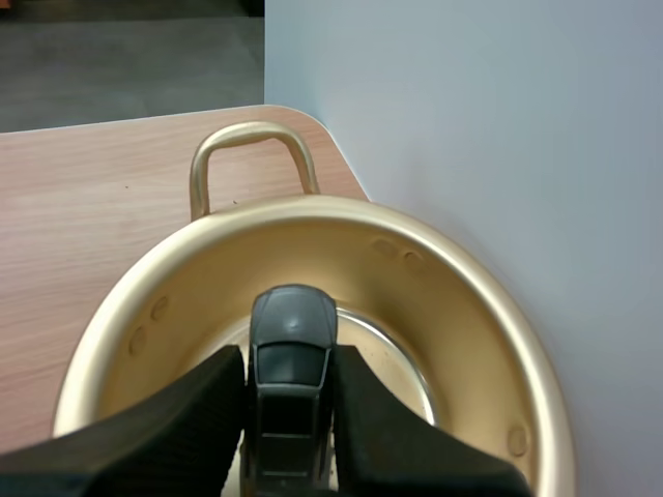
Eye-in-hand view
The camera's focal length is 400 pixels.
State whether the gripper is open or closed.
Closed on an object
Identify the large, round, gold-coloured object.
It is a cooking pot with a looped handle.
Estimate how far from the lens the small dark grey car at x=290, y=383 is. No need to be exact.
About 10 centimetres.
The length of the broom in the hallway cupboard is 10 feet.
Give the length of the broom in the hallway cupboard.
10 feet
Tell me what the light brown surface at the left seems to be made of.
It seems to be made of wood or a wood-look laminate.
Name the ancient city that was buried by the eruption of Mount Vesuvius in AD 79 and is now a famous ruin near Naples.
Pompeii
